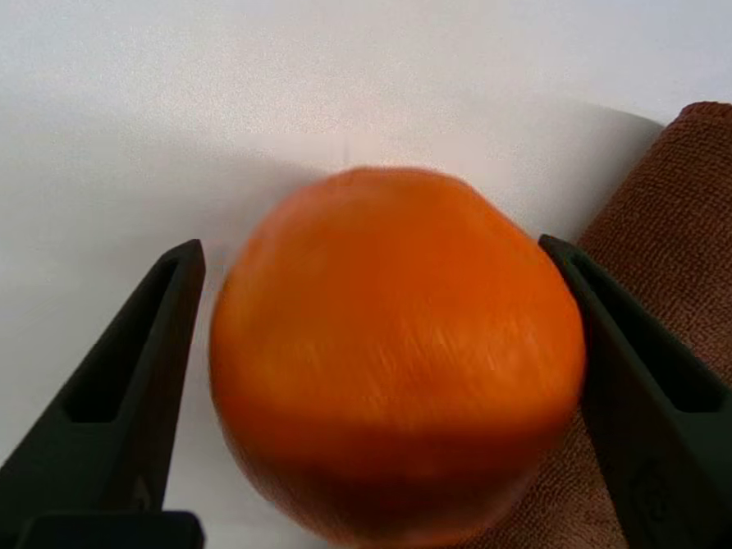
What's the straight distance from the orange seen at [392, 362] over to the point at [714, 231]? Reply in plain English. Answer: The vector from the orange seen at [392, 362] to the point at [714, 231] has a length of 9.5 centimetres.
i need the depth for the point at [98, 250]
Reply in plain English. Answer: In this image, the depth of the point at [98, 250] is roughly 13.6 centimetres.
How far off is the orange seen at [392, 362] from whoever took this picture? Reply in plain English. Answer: In this image, the depth of the orange seen at [392, 362] is roughly 6.9 centimetres.
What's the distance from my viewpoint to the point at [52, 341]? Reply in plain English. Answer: From the lens, the point at [52, 341] is about 13.8 centimetres away.
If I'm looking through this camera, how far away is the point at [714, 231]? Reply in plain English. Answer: The camera is separated from the point at [714, 231] by 12.4 centimetres.
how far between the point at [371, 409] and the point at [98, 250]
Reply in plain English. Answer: The estimated distance from the point at [98, 250] to the point at [371, 409] is 10.1 centimetres.
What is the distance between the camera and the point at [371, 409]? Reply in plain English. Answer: The depth of the point at [371, 409] is 6.9 centimetres.
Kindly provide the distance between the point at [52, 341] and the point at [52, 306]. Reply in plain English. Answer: The vector from the point at [52, 341] to the point at [52, 306] has a length of 1.0 centimetres.
